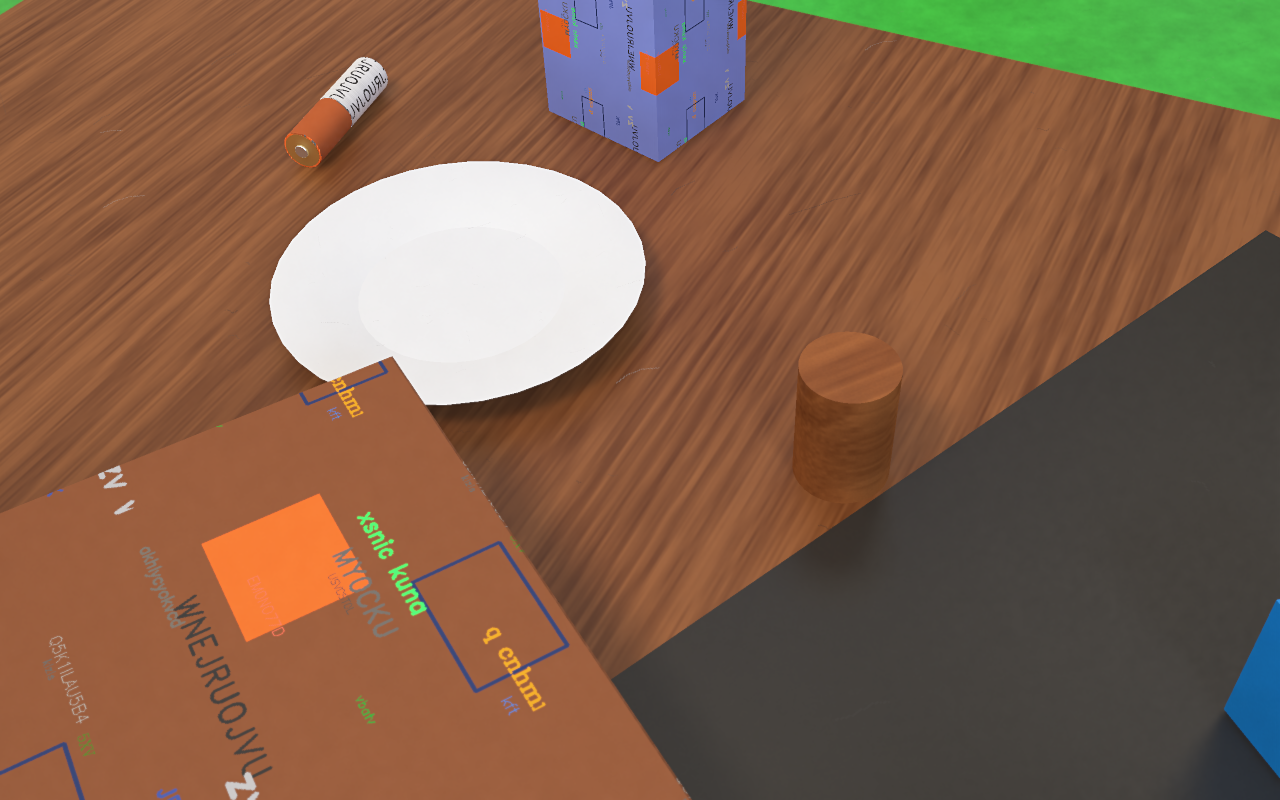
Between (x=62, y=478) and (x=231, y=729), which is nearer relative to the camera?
(x=231, y=729)

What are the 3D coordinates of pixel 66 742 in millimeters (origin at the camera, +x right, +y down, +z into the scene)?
(-146, 87, 351)

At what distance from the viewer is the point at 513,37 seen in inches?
27.13

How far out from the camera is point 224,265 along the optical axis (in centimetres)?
57.0

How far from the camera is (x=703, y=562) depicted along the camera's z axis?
45.2 centimetres

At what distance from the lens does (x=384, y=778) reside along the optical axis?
1.117ft

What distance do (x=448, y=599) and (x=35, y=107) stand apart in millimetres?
417

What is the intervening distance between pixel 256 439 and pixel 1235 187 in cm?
41.4

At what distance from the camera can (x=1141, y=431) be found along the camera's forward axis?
0.485 metres

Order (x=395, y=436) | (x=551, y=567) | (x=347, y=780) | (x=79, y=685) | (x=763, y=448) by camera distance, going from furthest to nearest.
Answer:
(x=763, y=448) → (x=551, y=567) → (x=395, y=436) → (x=79, y=685) → (x=347, y=780)

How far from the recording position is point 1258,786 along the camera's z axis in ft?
1.274

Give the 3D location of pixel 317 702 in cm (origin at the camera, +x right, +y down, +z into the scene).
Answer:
(-8.3, 7.8, 35.7)

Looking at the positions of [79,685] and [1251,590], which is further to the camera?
[1251,590]

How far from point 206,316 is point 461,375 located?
0.390ft

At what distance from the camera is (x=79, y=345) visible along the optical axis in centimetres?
53.9

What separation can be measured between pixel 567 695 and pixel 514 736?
0.017m

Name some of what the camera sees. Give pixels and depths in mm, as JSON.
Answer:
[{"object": "plate", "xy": [460, 279], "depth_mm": 552}, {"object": "battery", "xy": [336, 112], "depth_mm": 619}]

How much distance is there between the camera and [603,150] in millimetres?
618
